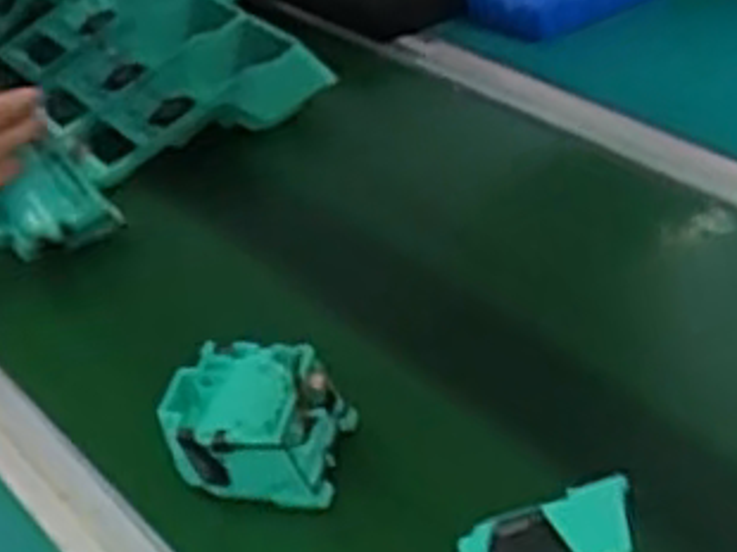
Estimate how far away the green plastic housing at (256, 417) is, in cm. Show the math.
Opposite edges: (156, 421), (358, 421)
Actual span ≈ 9.4 cm
Apparent span = 358 - 156 = 202 px
Focal length ≈ 1380 px
Distance = focal length · actual span / apparent span = 1380 · 9.4 / 202 = 64.2 cm
